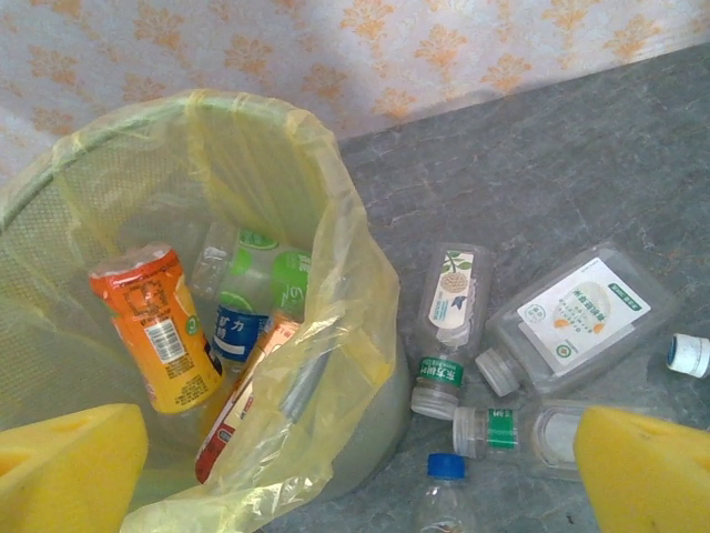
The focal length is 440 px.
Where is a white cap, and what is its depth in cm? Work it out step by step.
Pixel: (689, 354)
Edge pixels: (686, 374), (692, 336)
Apparent span = sqrt((692 - 686)**2 + (374 - 336)**2) = 38 px
Physical span ~ 3.0 cm
Distance = focal length * physical span / apparent span = 440 * 3.0 / 38 = 34.7 cm
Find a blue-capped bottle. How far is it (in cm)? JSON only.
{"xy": [445, 510], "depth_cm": 33.8}
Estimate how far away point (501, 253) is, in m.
0.466
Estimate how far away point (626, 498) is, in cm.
7.8
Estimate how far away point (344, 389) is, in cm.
18.2
